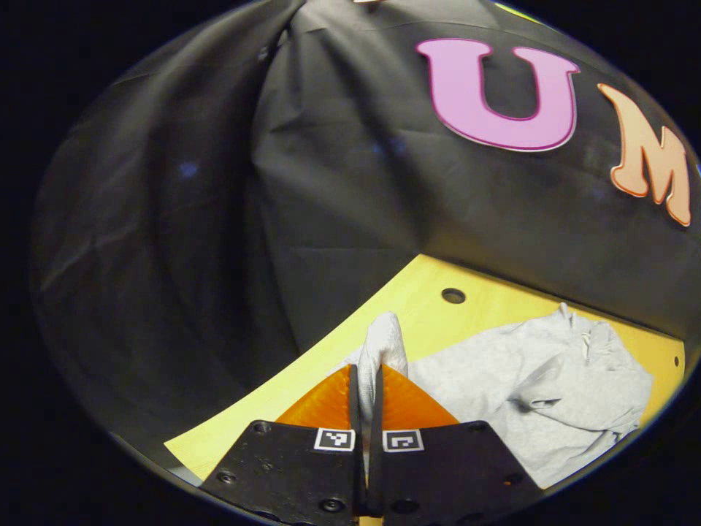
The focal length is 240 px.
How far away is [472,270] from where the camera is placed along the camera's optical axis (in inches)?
19.73

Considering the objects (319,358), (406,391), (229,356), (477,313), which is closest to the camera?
(406,391)

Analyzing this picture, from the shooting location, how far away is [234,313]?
563mm

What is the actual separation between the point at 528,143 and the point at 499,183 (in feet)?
0.37

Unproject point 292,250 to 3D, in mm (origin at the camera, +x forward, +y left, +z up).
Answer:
(626, 160, 38)

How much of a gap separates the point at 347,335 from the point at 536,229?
42.9 cm

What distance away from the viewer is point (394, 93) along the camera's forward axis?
0.34 metres

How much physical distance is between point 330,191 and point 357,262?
216 millimetres

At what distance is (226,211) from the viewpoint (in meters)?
0.47

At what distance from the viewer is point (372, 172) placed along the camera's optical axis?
0.47 m

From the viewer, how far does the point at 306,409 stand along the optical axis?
0.271 feet

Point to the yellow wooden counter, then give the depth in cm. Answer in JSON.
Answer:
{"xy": [429, 299], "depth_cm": 42.7}

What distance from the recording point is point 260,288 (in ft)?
2.13

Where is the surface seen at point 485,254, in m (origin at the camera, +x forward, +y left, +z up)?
(0.453, -0.295, 0.022)

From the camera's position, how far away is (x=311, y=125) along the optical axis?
0.44 m

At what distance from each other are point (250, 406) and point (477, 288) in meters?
0.48

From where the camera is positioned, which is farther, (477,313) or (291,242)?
(291,242)

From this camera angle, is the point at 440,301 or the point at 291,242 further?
the point at 291,242

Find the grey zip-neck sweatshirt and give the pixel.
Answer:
[546, 387]
